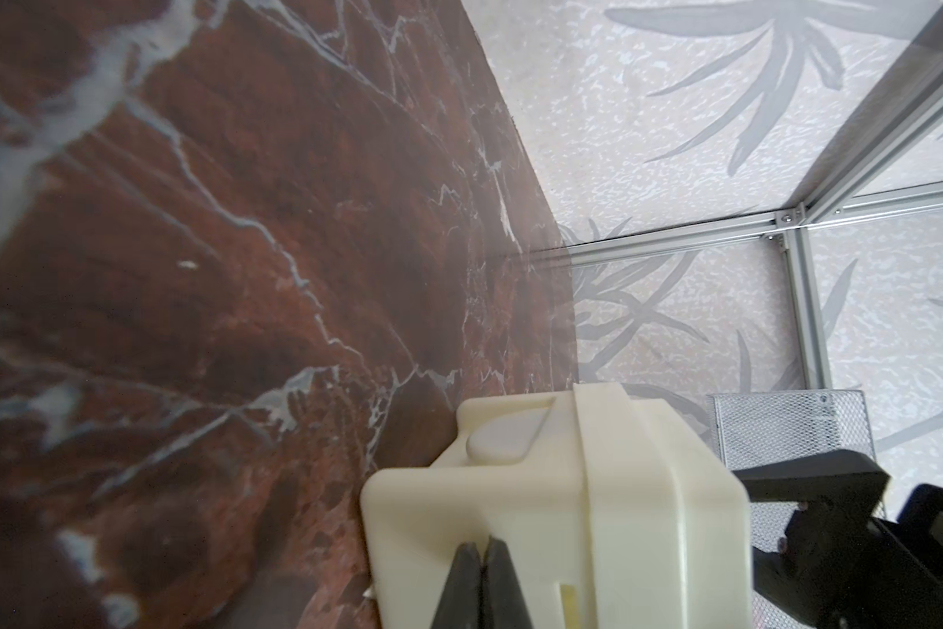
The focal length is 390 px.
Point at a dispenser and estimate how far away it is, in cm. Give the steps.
Location: (554, 522)
Edge pixels: (365, 536), (749, 536)
Span in the image = 749 - 365 = 384 px
True span ≈ 9.8 cm
Distance from the camera = focal length × true span / span in the image = 390 × 9.8 / 384 = 10.0 cm
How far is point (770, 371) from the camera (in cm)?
65.9
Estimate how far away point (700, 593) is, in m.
0.090
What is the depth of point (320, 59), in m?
0.114
